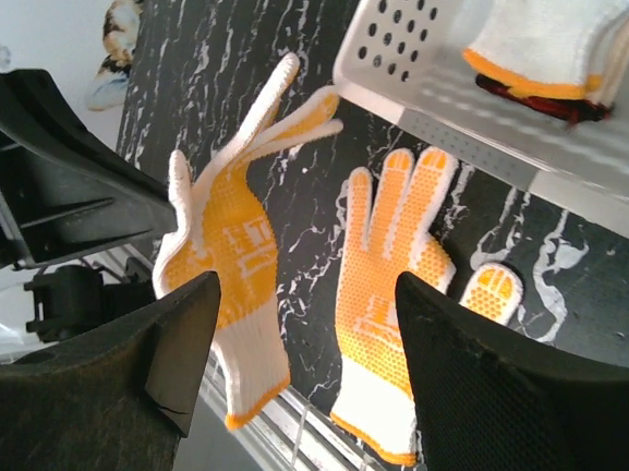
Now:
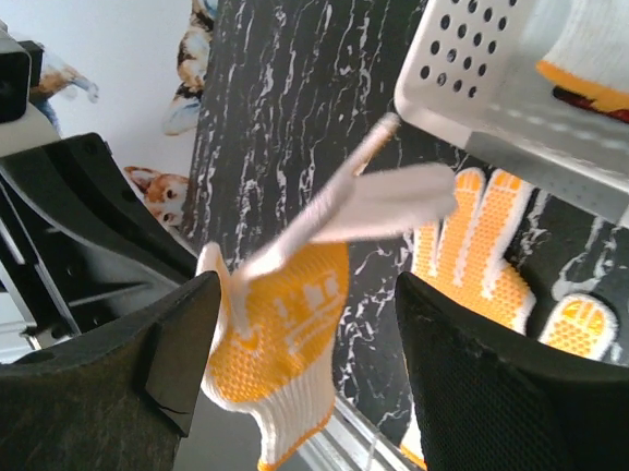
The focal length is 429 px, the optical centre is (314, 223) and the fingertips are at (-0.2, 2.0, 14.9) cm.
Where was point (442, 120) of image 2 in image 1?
[377, 98]
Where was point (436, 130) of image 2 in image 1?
[371, 106]
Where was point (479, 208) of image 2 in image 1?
[408, 186]
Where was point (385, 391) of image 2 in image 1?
[316, 364]
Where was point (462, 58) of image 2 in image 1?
[397, 42]
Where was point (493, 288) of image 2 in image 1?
[419, 259]
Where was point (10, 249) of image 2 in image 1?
out of view
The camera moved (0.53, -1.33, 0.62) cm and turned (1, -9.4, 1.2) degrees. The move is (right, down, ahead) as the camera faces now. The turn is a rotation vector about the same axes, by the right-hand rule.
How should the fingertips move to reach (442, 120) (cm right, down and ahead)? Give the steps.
Match in image 1: (377, 98)
Lens distortion: small
Without the rotation = (377, 98) rotated by (-1, 9.4, -1.2) degrees = (448, 99)
Parallax in y = 99 - 120 = -21 px
Pixels from centre = 99 - 223 = -124 px
Depth = (focal length · move down - pixels from centre · move ahead) / parallax = (429 · (-1.33) - (-124) · 0.62) / (-21) = (-570.57 - (-76.88)) / (-21) = -493.69 / (-21) = 23.5 cm
Right of the camera = (x - centre x) · depth / focal length = (442 - 314) · 23.5 / 429 = 7.0 cm
Down from the camera = (y - centre y) · depth / focal length = (120 - 223) · 23.5 / 429 = -5.6 cm
From the fingertips = (right, down, depth) - fingertips = (7.0, -5.6, 23.5) - (-0.2, 2.0, 14.9) = (7.2, -7.6, 8.6) cm
Is that point where the fingertips would close? no
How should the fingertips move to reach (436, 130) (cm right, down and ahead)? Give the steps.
Match in image 1: (371, 106)
Lens distortion: small
Without the rotation = (371, 106) rotated by (-1, 9.4, -1.2) degrees = (442, 108)
Parallax in y = 108 - 130 = -22 px
Pixels from centre = 108 - 223 = -115 px
Depth = (focal length · move down - pixels from centre · move ahead) / parallax = (429 · (-1.33) - (-115) · 0.62) / (-22) = (-570.57 - (-71.3)) / (-22) = -499.27 / (-22) = 22.7 cm
Right of the camera = (x - centre x) · depth / focal length = (436 - 314) · 22.7 / 429 = 6.5 cm
Down from the camera = (y - centre y) · depth / focal length = (130 - 223) · 22.7 / 429 = -4.9 cm
From the fingertips = (right, down, depth) - fingertips = (6.5, -4.9, 22.7) - (-0.2, 2.0, 14.9) = (6.7, -6.9, 7.8) cm
Is that point where the fingertips would close? no
